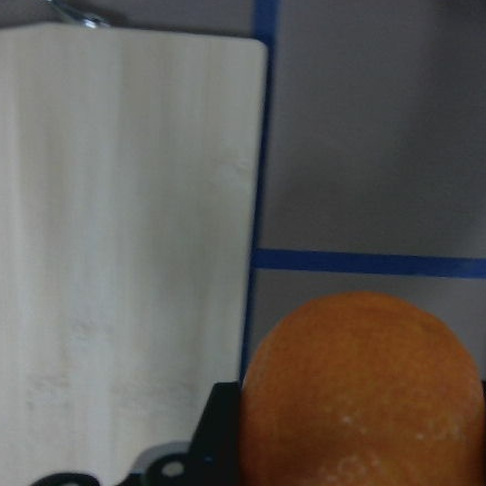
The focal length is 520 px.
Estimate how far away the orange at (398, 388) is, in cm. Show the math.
Physical size ≈ 6.8 cm
Endpoints: (243, 388), (482, 388)
Size in the image = 482 - 243 = 239 px
Depth = focal length * physical size / size in the image = 520 * 6.8 / 239 = 14.8 cm
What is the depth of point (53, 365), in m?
0.23
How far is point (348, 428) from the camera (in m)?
0.13
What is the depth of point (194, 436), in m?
0.12
